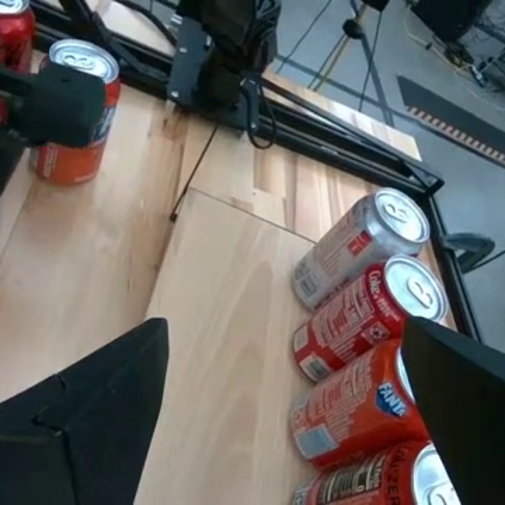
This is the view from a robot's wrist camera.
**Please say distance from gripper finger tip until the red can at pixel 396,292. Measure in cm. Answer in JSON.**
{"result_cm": 21.7}

